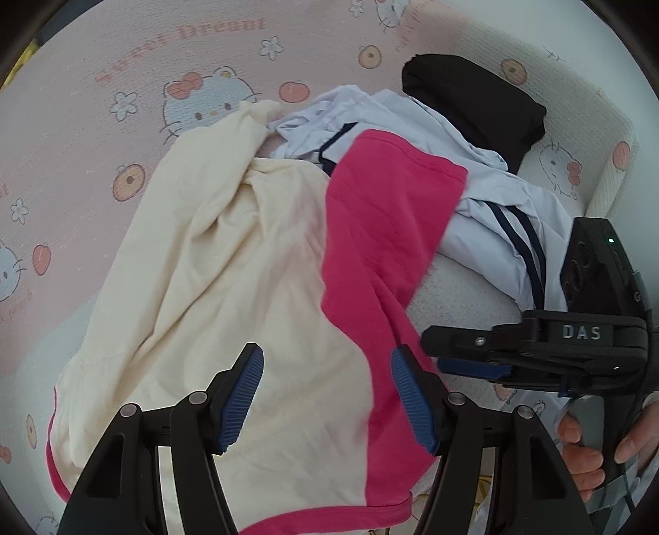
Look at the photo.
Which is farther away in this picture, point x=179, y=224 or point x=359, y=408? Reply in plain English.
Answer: Point x=179, y=224.
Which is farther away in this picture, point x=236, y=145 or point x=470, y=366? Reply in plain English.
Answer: Point x=236, y=145.
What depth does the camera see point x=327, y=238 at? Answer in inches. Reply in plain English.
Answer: The camera is 8.3 in from point x=327, y=238.
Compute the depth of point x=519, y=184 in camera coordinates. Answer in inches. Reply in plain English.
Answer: Maybe 7.5 in.
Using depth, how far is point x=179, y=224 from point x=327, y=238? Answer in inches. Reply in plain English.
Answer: About 6.0 in apart.
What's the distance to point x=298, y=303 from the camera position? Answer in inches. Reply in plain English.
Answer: Close to 8.1 in.
